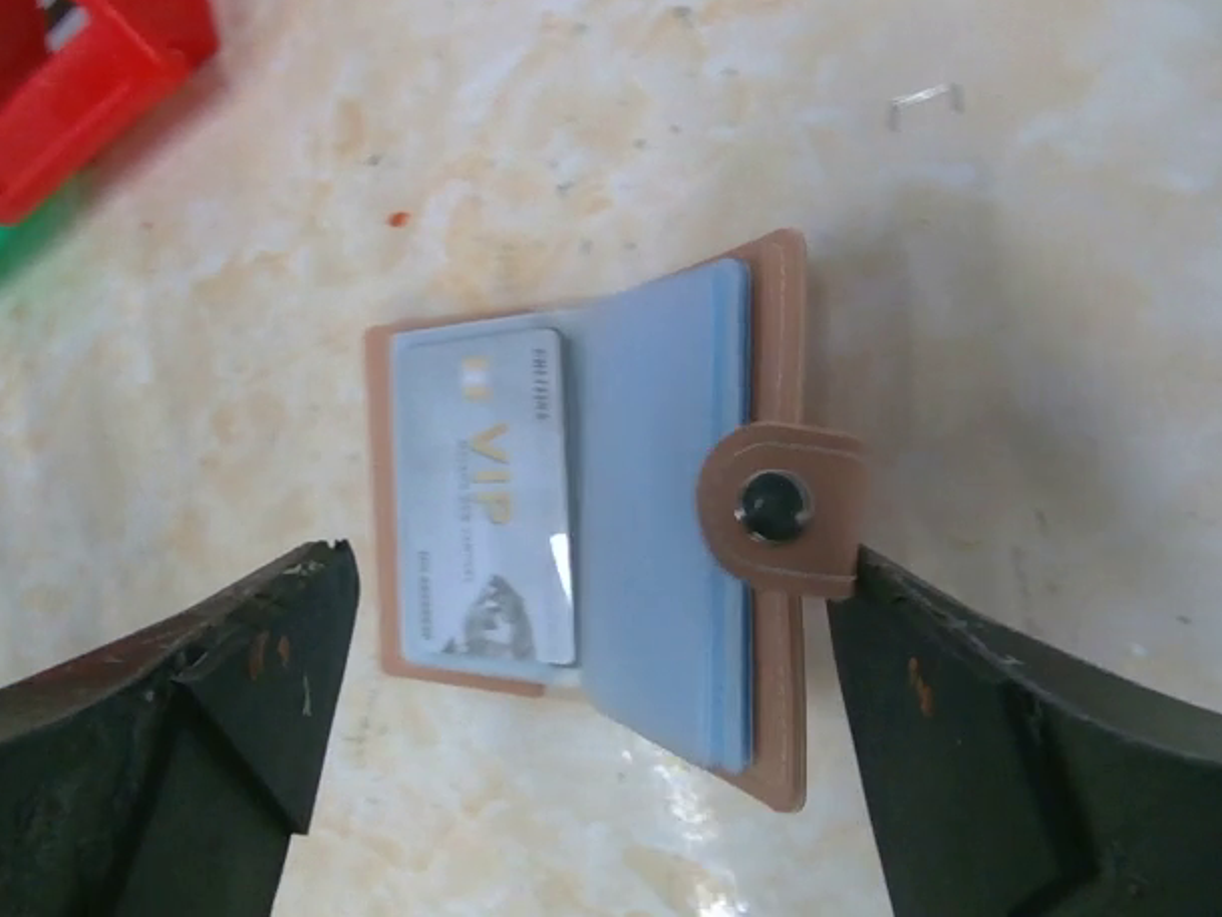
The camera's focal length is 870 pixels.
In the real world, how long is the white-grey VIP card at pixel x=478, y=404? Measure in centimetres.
About 8.6 cm.
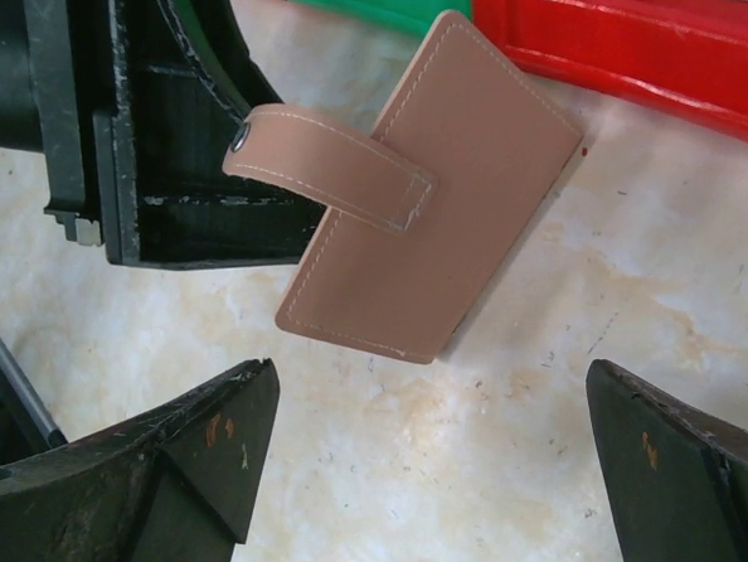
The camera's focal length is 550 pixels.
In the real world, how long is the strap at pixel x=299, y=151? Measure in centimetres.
About 5.6 cm.
